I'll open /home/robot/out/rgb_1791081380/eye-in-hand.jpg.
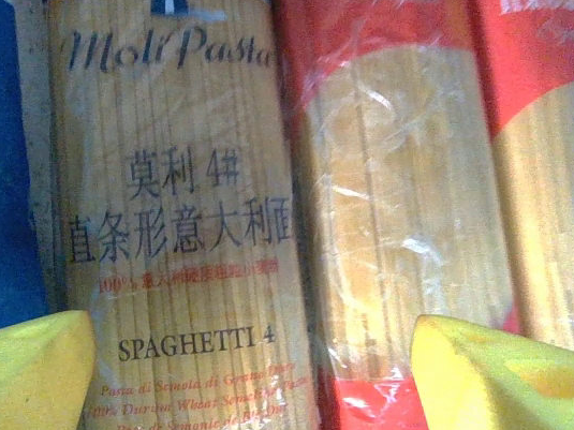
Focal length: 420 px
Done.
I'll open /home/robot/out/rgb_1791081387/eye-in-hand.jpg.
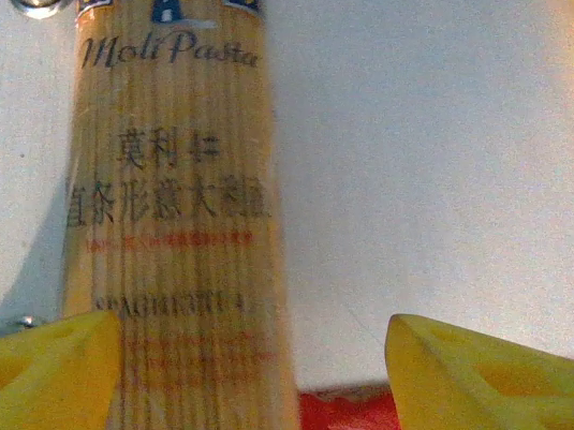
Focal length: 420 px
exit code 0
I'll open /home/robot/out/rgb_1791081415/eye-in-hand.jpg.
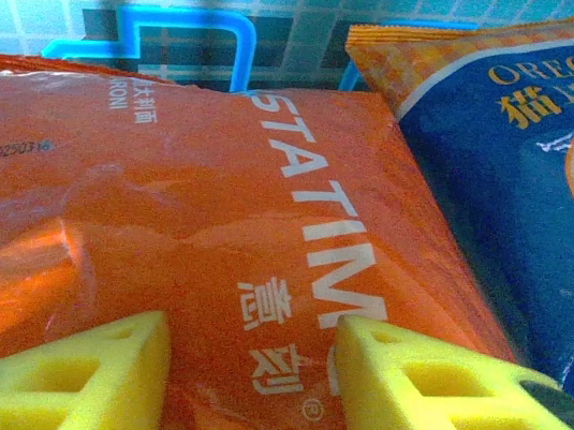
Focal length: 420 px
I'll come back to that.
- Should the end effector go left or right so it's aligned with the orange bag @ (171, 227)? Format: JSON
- {"answer": "left"}
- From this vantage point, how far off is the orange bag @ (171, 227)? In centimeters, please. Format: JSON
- {"answer_cm": 10.3}
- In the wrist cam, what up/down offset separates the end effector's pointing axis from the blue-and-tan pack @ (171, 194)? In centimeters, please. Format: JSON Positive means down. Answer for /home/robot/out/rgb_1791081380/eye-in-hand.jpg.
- {"down_cm": -1.3}
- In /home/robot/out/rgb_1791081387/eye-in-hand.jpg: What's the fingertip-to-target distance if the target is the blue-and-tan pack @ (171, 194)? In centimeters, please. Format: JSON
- {"answer_cm": 5.9}
